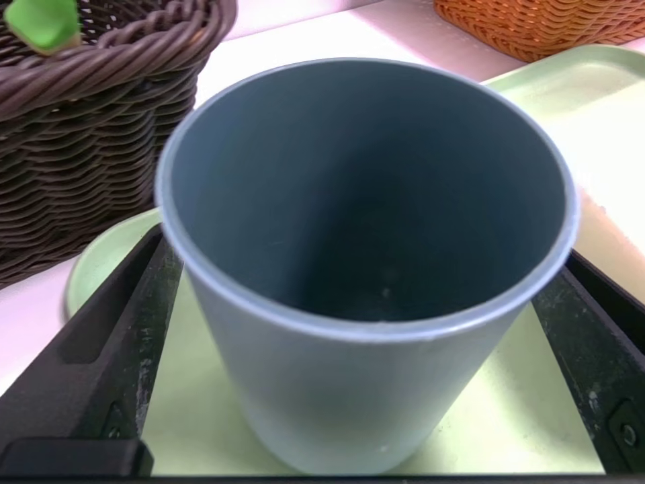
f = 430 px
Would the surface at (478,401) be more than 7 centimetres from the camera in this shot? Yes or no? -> yes
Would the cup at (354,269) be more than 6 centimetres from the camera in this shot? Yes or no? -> yes
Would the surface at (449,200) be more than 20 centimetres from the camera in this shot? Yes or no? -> no
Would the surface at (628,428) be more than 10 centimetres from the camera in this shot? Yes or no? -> no
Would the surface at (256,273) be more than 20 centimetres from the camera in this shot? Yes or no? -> no
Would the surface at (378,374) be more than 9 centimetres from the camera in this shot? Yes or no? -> no
